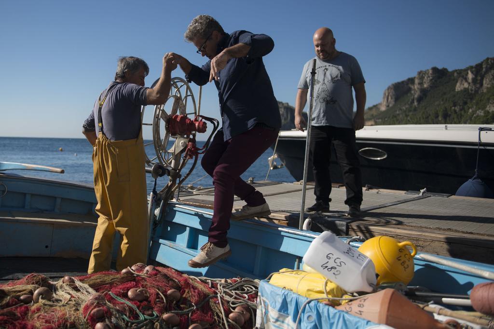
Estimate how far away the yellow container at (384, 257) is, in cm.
227.5
